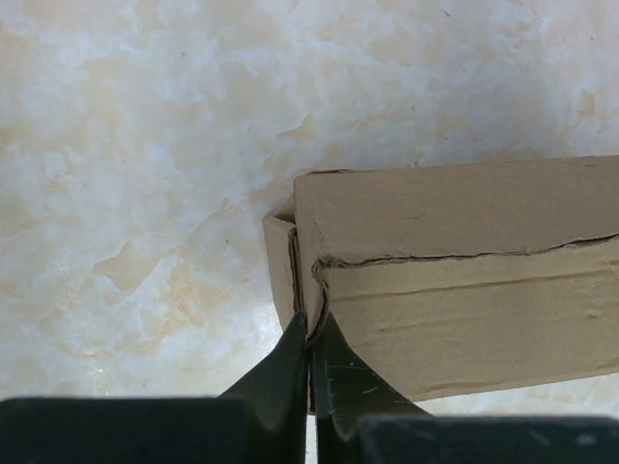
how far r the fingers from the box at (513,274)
about 66 mm
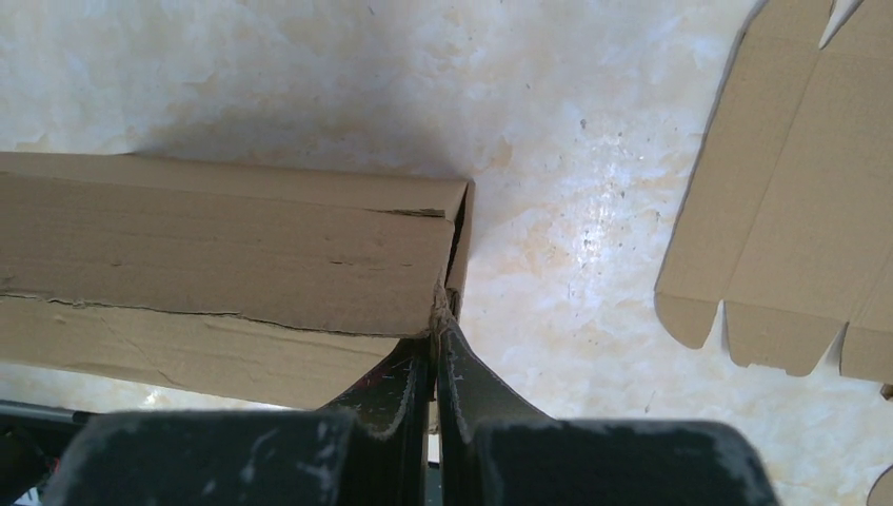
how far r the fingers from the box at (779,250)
about 294 mm
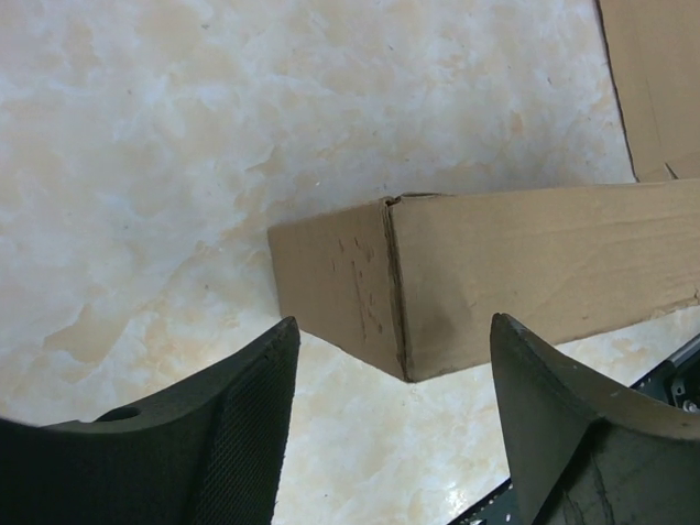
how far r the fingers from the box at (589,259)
about 89 mm
